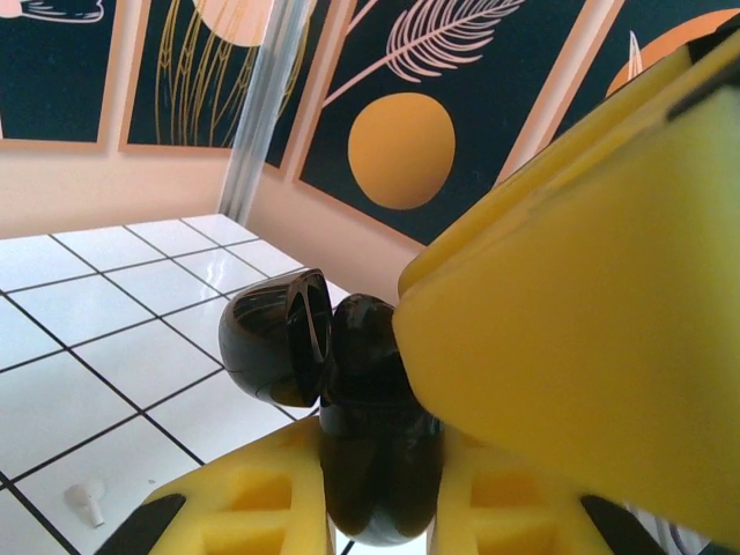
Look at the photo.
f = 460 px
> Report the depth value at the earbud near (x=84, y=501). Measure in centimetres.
I'd say 30.2 cm.
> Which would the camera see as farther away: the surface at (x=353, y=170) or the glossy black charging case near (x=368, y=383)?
Looks like the surface at (x=353, y=170).
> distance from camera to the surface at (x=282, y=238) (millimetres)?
That's 833 mm.
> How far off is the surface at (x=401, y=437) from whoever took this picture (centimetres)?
The depth is 6.5 cm.
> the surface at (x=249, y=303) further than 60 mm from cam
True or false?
true
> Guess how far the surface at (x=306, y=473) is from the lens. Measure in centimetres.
I'd say 6.8 cm.
